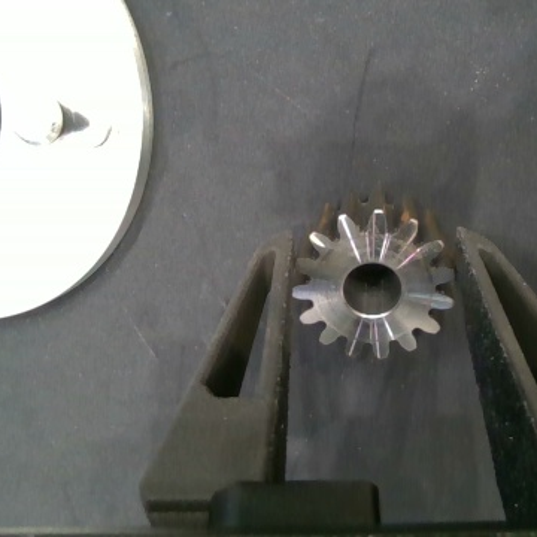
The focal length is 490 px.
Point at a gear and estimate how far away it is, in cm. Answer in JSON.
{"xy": [373, 293], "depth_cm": 12.4}
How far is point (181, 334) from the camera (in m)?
0.163
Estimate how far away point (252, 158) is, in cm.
14.6
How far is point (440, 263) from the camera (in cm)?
12.6
